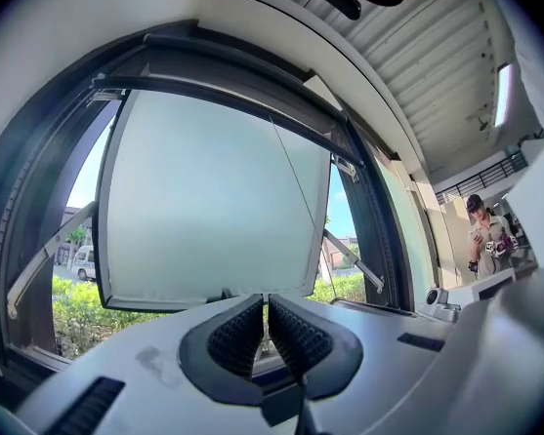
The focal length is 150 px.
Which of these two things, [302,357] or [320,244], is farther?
[320,244]

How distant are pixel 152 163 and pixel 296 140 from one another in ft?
1.78

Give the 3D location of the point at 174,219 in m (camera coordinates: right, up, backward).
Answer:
(-0.286, -0.006, -0.382)

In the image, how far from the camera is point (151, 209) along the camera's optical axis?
0.35 meters

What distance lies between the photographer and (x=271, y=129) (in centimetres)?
53.4

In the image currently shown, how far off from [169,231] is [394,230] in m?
0.69

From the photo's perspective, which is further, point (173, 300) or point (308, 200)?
point (308, 200)

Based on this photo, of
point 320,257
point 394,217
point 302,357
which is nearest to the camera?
point 302,357

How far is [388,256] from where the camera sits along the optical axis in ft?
1.26

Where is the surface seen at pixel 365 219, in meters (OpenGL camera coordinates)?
(0.337, -0.007, -0.486)

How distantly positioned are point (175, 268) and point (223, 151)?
40.3 centimetres

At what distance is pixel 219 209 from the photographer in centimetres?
45.0

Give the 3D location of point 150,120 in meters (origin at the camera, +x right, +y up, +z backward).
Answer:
(-0.368, 0.306, -0.326)

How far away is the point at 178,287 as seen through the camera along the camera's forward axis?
0.38 metres

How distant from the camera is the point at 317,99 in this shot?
0.50 metres

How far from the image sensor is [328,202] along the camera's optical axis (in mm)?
632

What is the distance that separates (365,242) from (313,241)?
0.22 m

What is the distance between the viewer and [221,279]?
1.472 feet

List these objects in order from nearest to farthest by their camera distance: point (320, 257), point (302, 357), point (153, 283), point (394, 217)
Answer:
point (302, 357)
point (153, 283)
point (394, 217)
point (320, 257)

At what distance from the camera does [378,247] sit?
0.42 metres

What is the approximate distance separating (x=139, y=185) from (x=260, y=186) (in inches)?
15.24

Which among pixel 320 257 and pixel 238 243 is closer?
pixel 238 243

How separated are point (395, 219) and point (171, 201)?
695mm
